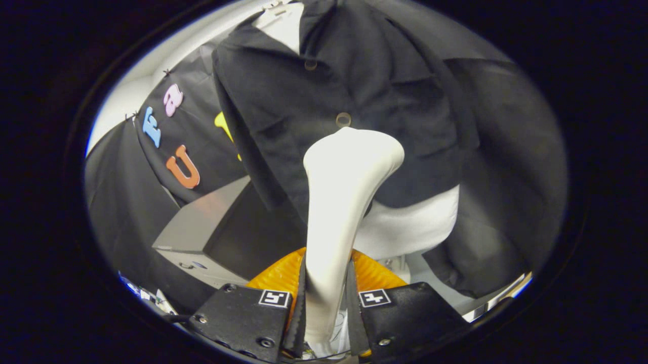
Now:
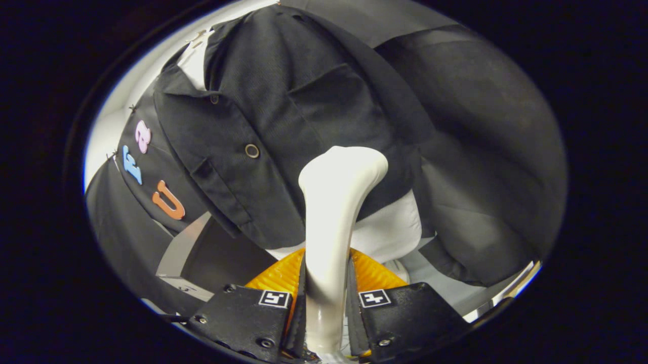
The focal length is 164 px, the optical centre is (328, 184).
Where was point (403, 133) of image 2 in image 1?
[460, 138]
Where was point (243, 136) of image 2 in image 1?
[339, 105]
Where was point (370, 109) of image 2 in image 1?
[447, 114]
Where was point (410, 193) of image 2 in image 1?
[457, 187]
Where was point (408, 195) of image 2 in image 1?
[456, 188]
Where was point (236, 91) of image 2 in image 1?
[338, 64]
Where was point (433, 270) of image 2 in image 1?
[431, 275]
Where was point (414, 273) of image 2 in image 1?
[415, 275]
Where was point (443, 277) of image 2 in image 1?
[440, 283]
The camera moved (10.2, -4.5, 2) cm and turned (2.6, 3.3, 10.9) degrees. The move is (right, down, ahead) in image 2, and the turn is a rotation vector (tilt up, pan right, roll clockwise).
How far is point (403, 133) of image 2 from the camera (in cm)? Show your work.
In image 1: (460, 138)
Lens distortion: too large to triangulate
Depth by eye ~ 22.0 cm
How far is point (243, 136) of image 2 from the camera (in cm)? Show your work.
In image 1: (339, 105)
Lens distortion: too large to triangulate
Depth by eye ~ 20.8 cm
